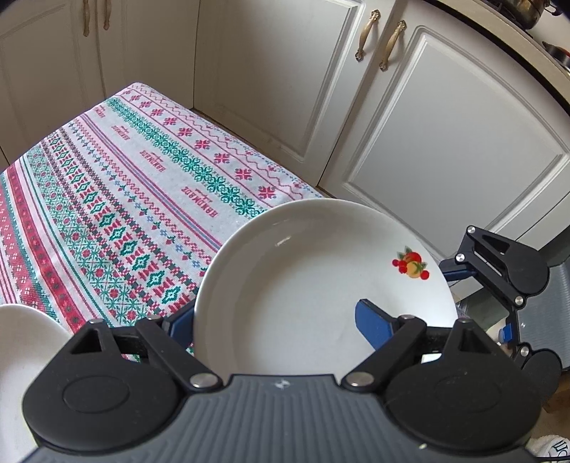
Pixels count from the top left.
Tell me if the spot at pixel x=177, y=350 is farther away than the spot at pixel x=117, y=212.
Nope.

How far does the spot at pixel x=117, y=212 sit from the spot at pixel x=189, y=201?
2.6 inches.

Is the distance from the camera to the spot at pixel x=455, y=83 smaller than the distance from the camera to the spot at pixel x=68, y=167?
Nope.

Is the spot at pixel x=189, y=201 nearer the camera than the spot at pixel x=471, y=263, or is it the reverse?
The spot at pixel x=471, y=263.

